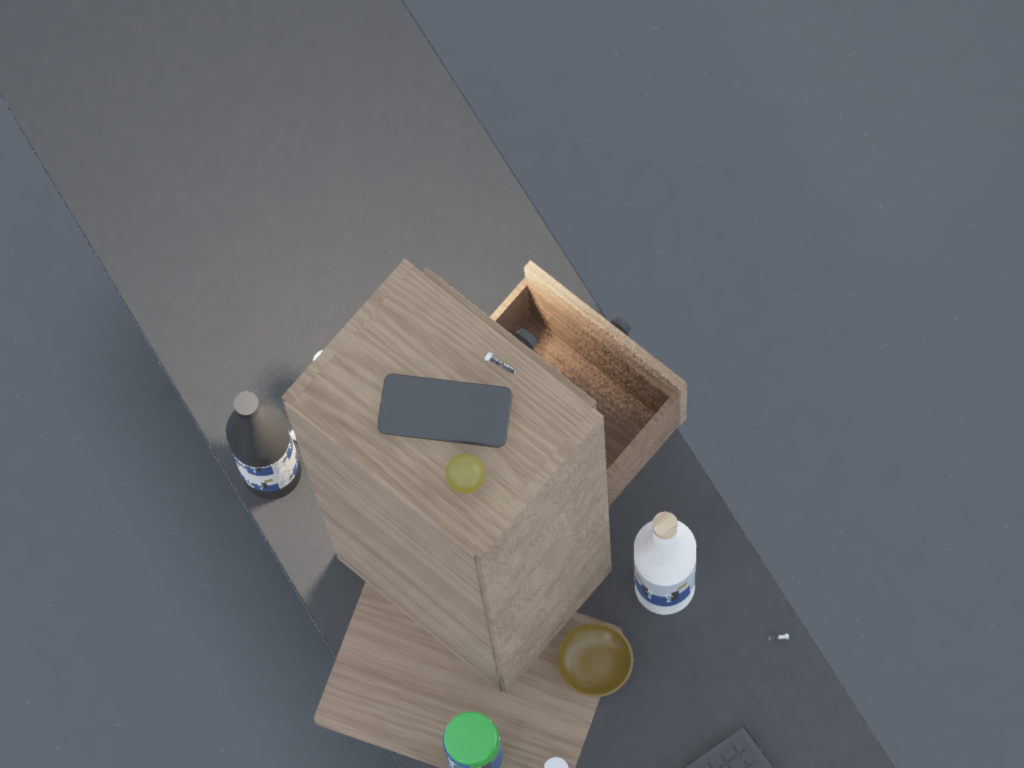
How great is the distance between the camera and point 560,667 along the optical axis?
4460 mm

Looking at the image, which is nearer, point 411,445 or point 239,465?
point 411,445

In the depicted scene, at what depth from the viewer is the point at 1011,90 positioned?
18.563 feet

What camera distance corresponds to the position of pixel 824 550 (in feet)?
17.874

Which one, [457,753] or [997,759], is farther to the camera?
[997,759]

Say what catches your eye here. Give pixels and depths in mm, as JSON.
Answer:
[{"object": "bowl", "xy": [595, 659], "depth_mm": 4478}, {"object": "phone", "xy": [444, 410], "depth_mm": 3867}]

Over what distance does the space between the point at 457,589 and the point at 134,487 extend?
1.544 metres

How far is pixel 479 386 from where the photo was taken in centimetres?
387.3

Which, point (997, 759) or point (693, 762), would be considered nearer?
point (693, 762)

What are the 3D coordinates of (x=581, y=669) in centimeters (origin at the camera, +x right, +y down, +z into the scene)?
(8.7, 35.9, 447.5)

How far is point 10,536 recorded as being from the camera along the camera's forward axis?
5506 millimetres

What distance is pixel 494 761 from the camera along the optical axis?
436.8 centimetres

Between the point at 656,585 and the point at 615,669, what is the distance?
0.549 feet

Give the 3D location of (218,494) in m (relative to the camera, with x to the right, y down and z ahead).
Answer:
(-0.454, 0.171, 5.513)

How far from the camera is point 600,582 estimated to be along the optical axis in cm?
450.8

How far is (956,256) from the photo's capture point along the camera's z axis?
558.0 cm

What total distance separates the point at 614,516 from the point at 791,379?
1054 mm

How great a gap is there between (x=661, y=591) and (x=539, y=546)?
0.378m
